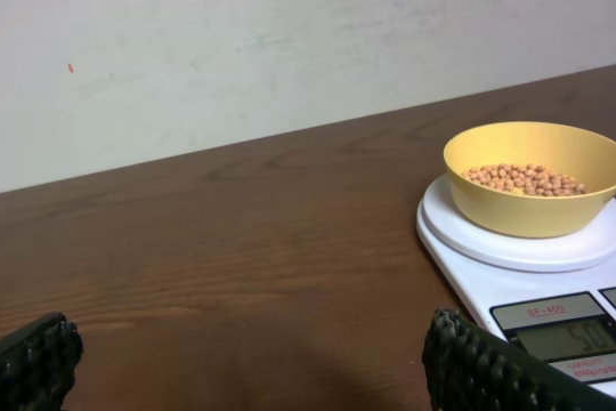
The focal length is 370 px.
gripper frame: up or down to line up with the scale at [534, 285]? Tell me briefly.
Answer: Go down.
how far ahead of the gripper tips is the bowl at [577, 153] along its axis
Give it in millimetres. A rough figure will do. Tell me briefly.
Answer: Around 216 millimeters forward.
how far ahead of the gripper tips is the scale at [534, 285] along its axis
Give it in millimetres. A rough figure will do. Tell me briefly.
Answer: Around 135 millimeters forward.
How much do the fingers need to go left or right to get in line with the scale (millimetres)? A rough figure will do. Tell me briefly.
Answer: Approximately 195 millimeters to the right.
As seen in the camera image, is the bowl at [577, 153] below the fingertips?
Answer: No.
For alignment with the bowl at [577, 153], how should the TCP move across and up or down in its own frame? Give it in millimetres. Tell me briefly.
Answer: Shift 262 millimeters to the right and 20 millimeters down.
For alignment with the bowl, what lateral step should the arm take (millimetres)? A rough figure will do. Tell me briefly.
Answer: My estimate is 262 millimeters to the right.
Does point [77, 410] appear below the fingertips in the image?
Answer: Yes.
